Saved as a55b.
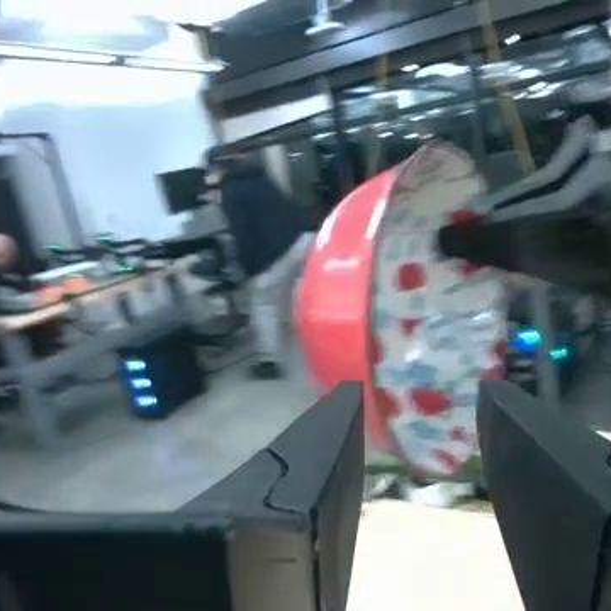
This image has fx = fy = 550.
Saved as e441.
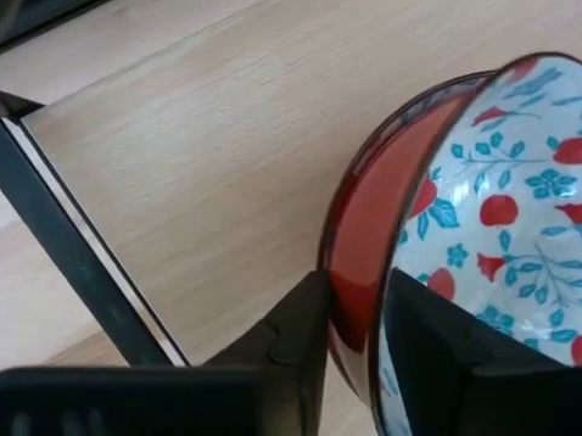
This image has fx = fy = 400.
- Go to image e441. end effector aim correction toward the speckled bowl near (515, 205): right by 53mm, up by 16mm
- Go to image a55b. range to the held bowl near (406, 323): 243mm
